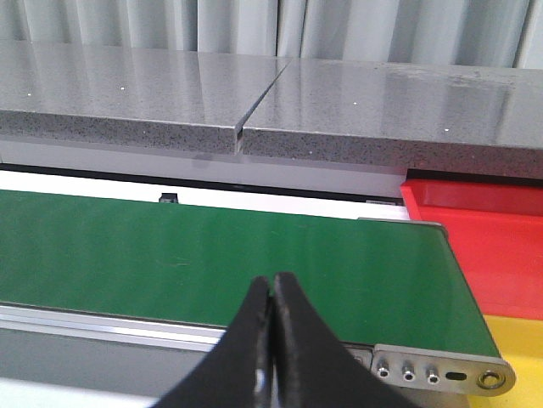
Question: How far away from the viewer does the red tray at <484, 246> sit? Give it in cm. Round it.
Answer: Around 47 cm.

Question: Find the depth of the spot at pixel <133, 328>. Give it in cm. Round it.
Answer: 27 cm from the camera.

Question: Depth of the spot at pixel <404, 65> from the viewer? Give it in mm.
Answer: Around 1020 mm.

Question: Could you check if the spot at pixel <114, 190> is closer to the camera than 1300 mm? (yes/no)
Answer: Yes.

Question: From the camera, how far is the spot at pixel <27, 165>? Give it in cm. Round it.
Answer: 62 cm or so.

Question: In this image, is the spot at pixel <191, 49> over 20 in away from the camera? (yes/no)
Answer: Yes.

